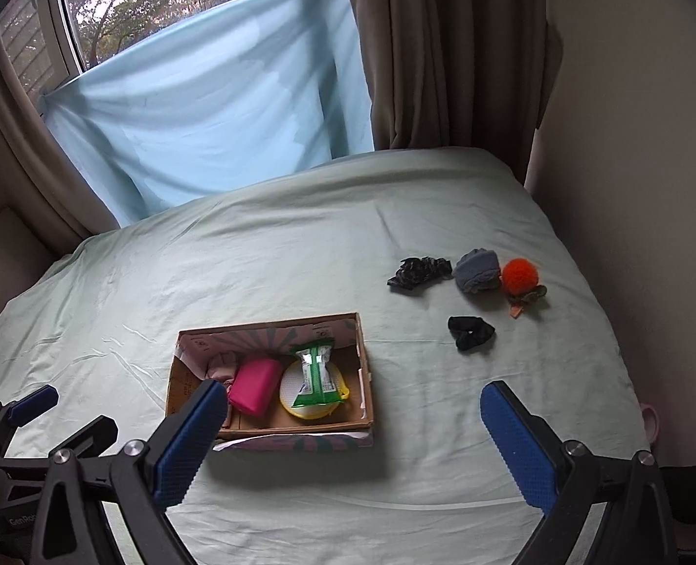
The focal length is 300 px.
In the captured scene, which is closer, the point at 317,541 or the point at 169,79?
the point at 317,541

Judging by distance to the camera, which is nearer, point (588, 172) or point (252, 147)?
point (588, 172)

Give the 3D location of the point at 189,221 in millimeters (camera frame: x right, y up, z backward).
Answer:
(-458, 181, -772)

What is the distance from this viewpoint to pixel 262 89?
0.793 m

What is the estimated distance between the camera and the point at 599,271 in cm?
58.5

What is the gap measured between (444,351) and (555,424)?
229mm

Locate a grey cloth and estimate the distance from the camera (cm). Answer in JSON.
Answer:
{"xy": [477, 270], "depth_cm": 47.4}

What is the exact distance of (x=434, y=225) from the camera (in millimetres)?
632

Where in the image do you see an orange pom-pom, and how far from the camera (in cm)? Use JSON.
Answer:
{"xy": [521, 277], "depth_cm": 45.9}

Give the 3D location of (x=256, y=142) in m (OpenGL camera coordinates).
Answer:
(-0.322, 0.496, -0.942)

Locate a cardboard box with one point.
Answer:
[303,426]

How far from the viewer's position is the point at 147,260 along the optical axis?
731mm

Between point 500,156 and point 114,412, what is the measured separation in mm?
1303

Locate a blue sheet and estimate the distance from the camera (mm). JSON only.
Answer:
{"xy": [205, 111], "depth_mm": 809}

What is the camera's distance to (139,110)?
73.3 cm

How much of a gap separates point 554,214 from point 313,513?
0.975 metres

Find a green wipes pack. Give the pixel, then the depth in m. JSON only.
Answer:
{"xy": [315, 370], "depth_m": 0.415}

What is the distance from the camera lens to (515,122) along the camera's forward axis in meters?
0.747

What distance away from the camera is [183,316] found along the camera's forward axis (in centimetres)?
58.6

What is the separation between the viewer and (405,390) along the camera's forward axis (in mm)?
435

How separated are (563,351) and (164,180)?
1.349 m

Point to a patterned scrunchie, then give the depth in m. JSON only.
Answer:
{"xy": [418, 270], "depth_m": 0.530}

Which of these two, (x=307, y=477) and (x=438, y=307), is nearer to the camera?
(x=307, y=477)
